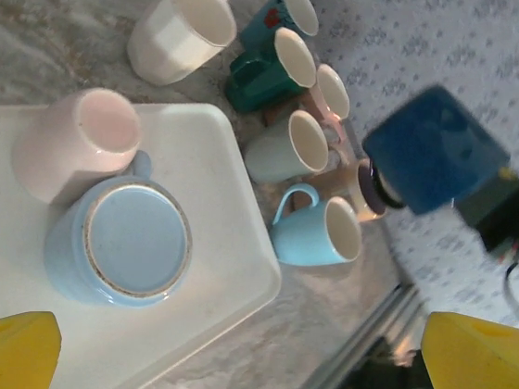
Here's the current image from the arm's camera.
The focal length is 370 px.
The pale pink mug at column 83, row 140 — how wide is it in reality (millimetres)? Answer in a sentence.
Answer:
The span of the pale pink mug at column 83, row 140 from edge to edge is 63 millimetres.
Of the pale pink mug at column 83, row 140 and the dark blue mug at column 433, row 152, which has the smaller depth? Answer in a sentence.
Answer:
Checking the pale pink mug at column 83, row 140 against the dark blue mug at column 433, row 152, the one with less depth is the pale pink mug.
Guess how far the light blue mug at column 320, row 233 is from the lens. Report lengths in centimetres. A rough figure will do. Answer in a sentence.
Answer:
The camera is separated from the light blue mug at column 320, row 233 by 43 centimetres.
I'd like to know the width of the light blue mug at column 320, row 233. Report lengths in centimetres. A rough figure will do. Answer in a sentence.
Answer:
The light blue mug at column 320, row 233 measures 12 centimetres across.
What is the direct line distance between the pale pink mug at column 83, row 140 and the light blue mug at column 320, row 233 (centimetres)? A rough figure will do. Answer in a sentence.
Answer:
The pale pink mug at column 83, row 140 and the light blue mug at column 320, row 233 are 29 centimetres apart.
